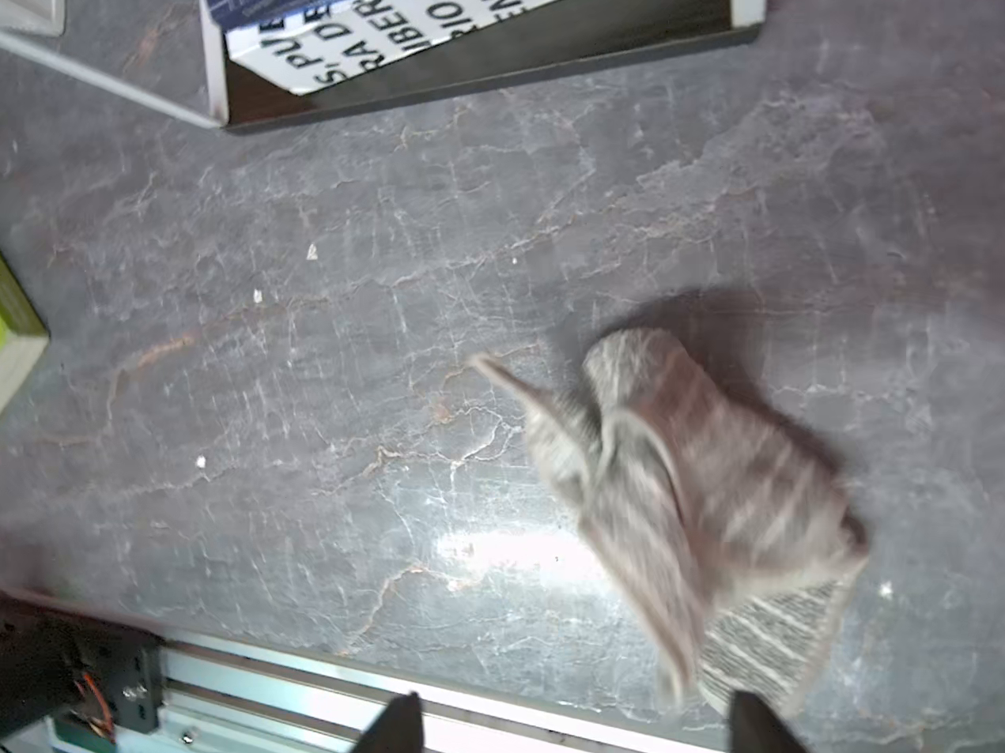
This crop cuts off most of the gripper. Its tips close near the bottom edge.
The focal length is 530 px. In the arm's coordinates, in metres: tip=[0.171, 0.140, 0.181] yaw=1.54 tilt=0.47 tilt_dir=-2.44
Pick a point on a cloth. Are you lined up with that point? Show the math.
Cloth: pixel (722, 538)
Where the gripper would land: (670, 528)
Error right in the picture ≈ 0.019 m
Error up in the picture ≈ -0.007 m
Picture right, in the arm's axes = (cos(yaw), sin(yaw)) = (cos(1.54), sin(1.54)) = (0.031, 1.000)
Picture up, in the arm's axes = (-sin(yaw), cos(yaw)) = (-1.000, 0.031)
Move = error right × picture right + error up × picture up = 0.019 × (0.031, 1.000) + (-0.007) × (-1.000, 0.031) = (0.008, 0.019) m
Goal = tip + move = (0.171, 0.140) + (0.008, 0.019) = (0.179, 0.159) m
Distance to move = √(0.008² + 0.019²) = 0.021 m
Lined up (within 0.02 m)? 0.021 ≥ 0.02, so no
